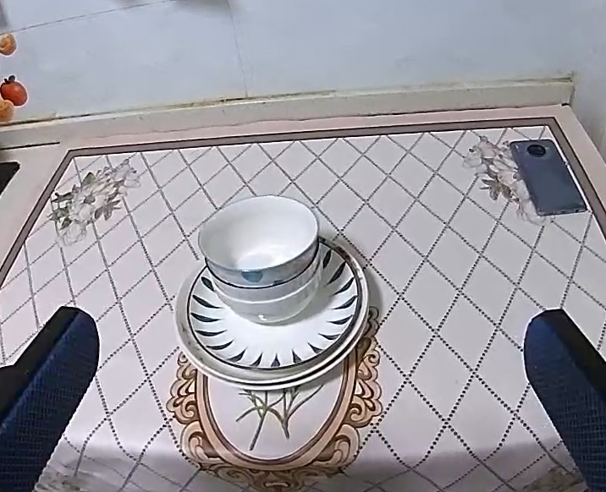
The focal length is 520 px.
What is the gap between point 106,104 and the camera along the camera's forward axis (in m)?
0.899

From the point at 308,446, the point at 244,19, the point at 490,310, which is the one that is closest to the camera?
the point at 308,446

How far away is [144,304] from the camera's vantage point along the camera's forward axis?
64.4 centimetres

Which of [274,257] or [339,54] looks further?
[339,54]

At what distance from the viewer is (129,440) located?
511 millimetres

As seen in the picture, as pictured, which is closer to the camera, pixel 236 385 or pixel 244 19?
pixel 236 385

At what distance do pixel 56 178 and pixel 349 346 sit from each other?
2.085 feet

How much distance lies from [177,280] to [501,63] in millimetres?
618

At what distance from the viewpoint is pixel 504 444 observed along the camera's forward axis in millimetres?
462

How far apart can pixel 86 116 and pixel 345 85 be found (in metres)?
0.496

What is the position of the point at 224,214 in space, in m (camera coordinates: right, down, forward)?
(-0.085, -0.033, 0.560)

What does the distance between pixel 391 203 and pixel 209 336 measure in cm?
31.7

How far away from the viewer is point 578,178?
693mm

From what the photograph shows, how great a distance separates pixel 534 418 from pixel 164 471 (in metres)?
0.389

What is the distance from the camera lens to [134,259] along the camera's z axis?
0.704 m

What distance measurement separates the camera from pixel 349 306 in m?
0.564

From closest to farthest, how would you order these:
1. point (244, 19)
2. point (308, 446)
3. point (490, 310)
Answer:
point (308, 446) → point (490, 310) → point (244, 19)

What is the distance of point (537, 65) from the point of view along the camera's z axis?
0.786 m

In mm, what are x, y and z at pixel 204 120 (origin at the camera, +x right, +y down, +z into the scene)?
(-176, -220, 896)

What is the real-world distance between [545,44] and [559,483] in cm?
67.0

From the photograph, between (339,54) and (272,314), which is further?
(339,54)

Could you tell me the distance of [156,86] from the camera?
86.8 centimetres

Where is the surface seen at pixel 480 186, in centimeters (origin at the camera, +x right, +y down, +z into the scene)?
(25.5, -8.1, 71.7)
